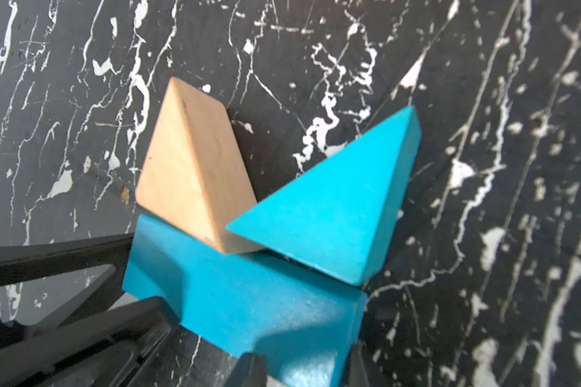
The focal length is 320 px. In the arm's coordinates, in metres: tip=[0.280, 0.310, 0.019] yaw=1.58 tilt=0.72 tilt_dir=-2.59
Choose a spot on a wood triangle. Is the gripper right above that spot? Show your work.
Wood triangle: pixel (190, 175)
Where the gripper would land: (307, 366)
Gap right in the image ≈ -0.029 m
Gap up in the image ≈ 0.052 m
Image right, in the arm's axes = (cos(yaw), sin(yaw)) = (cos(1.58), sin(1.58)) = (-0.009, 1.000)
Image up, in the arm's axes = (-sin(yaw), cos(yaw)) = (-1.000, -0.009)
Move = gap right · image right + gap up · image up = -0.029 · (-0.009, 1.000) + 0.052 · (-1.000, -0.009) = (-0.052, -0.029) m
Target = tip + move = (0.280, 0.310) + (-0.052, -0.029) = (0.228, 0.281) m
Distance to move = √((-0.052)² + (-0.029)²) = 0.060 m
Lined up (within 0.02 m)? 0.060 ≥ 0.02, so no
